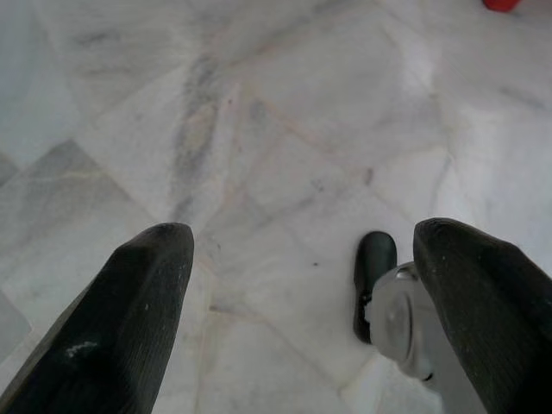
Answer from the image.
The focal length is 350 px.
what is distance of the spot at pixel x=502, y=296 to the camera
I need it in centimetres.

6.4

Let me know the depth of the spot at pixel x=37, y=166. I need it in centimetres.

75.7

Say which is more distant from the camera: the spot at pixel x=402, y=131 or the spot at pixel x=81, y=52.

spot at pixel x=81, y=52

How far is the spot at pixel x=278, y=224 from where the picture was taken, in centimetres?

65.8

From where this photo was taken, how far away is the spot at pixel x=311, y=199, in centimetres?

65.8

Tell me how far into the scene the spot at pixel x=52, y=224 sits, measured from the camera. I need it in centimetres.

72.2

